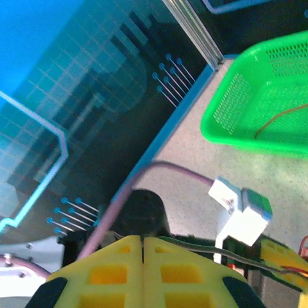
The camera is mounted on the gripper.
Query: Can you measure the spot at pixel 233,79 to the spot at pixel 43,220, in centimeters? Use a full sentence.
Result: The distance of the spot at pixel 233,79 from the spot at pixel 43,220 is about 63.4 centimeters.
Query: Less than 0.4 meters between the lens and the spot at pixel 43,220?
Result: nope
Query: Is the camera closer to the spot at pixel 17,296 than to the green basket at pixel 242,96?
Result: yep
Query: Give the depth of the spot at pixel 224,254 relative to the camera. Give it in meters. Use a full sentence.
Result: From the lens, the spot at pixel 224,254 is about 0.250 meters away.
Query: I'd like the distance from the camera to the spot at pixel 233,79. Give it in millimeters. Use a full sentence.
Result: The spot at pixel 233,79 has a depth from the camera of 589 millimeters.
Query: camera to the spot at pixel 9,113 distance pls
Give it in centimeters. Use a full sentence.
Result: In this image, the depth of the spot at pixel 9,113 is roughly 59.2 centimeters.
